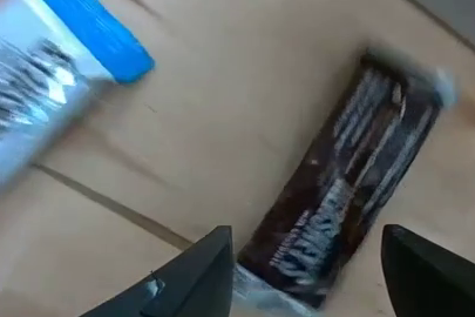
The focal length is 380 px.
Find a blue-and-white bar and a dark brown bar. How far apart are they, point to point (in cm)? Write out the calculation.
Blue-and-white bar: at (7, 83), depth ≈ 9.7 cm
Dark brown bar: at (355, 183), depth ≈ 11.0 cm
Offset in the image plane ≈ 9.5 cm
Depth offset = 11.0 − 9.7 = 1.3 cm
Straight-line distance = √(offset in the image plane² + depth offset²) = √(9.5² + 1.3²) = 9.6 cm
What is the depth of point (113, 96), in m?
0.111
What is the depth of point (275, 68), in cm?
11.7
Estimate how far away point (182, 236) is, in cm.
11.3
